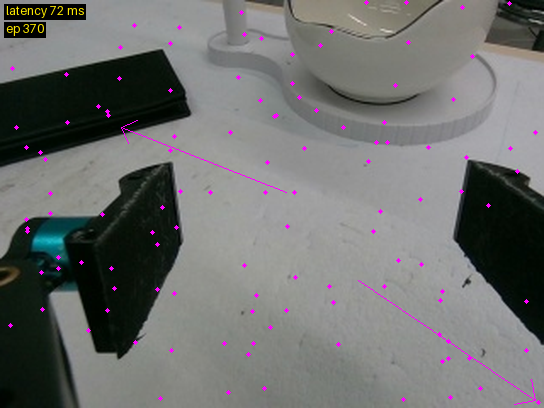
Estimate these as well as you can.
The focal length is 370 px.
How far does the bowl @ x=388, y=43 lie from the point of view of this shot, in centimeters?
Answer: 20.0cm
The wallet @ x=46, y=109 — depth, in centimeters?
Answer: 27.1cm
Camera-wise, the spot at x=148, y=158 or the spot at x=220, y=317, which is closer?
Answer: the spot at x=220, y=317
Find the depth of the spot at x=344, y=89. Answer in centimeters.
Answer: 24.4cm
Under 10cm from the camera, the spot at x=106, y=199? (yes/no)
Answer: no
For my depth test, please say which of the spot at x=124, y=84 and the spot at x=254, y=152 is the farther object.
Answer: the spot at x=124, y=84
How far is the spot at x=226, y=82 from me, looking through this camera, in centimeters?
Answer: 32.0cm
